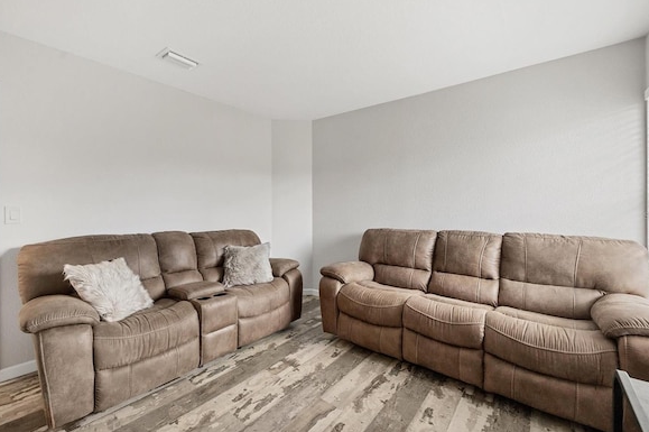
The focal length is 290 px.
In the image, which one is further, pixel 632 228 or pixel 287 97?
pixel 287 97

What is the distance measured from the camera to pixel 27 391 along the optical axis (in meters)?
2.00

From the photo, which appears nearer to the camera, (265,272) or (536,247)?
(536,247)

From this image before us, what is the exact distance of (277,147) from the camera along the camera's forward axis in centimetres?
423

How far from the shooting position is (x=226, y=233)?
327 centimetres

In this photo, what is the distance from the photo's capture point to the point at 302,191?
423 centimetres

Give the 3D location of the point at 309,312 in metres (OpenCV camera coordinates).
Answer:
(-0.18, 1.16, 3.52)

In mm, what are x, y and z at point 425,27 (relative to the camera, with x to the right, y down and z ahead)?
(721, -1346, 2082)

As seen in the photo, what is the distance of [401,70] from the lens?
8.96ft

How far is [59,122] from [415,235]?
3.32 metres

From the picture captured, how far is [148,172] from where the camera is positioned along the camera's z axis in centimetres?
298

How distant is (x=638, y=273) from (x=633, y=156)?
921 millimetres

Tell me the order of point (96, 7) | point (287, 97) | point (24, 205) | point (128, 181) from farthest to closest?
point (287, 97), point (128, 181), point (24, 205), point (96, 7)

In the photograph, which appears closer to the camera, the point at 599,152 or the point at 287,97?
the point at 599,152

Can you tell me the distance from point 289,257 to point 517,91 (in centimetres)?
326

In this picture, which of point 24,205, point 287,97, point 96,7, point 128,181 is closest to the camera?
point 96,7

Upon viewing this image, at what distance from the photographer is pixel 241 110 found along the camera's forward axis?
3841mm

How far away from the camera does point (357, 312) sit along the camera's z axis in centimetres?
250

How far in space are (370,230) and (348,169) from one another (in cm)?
96

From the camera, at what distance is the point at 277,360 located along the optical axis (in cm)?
237

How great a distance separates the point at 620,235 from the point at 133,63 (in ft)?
14.3

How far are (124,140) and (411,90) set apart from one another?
297cm

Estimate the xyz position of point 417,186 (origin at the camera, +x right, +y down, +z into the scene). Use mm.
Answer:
(1051, -330, 3294)
